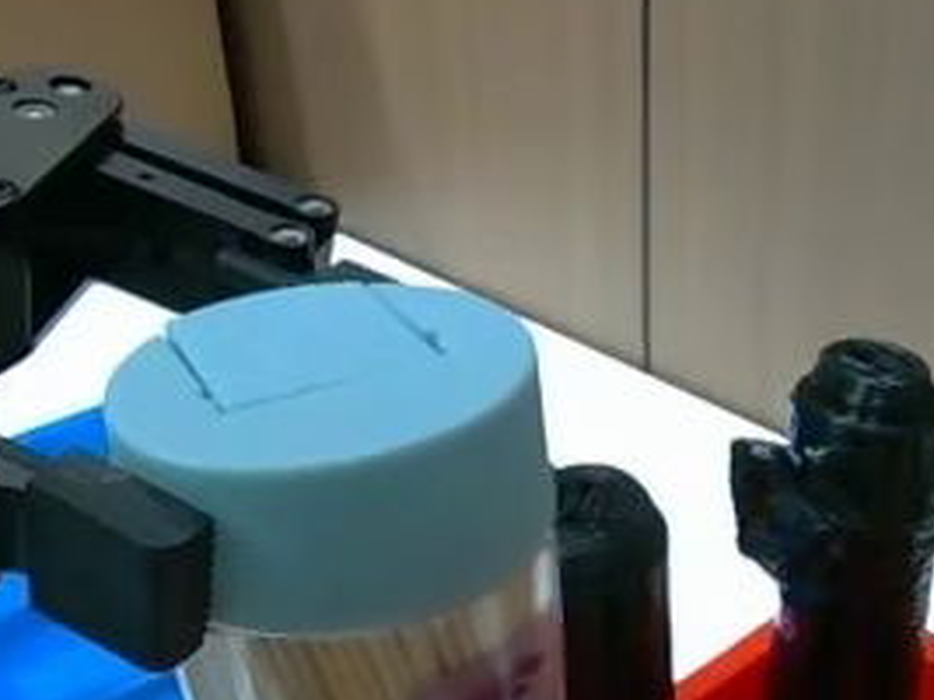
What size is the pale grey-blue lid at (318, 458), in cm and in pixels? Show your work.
True size: about 4.2 cm
Edge pixels: (152, 481), (544, 429)
Apparent size = sqrt((544 - 152)^2 + (481 - 429)^2) = 395 px
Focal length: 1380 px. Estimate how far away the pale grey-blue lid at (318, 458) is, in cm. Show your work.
Depth = focal length * true size / apparent size = 1380 * 4.2 / 395 = 14.7 cm
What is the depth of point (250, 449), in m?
0.138
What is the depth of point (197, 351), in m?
0.156
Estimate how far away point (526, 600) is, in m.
0.155
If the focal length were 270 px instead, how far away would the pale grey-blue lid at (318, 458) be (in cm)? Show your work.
Depth = focal length * true size / apparent size = 270 * 4.2 / 395 = 2.9 cm
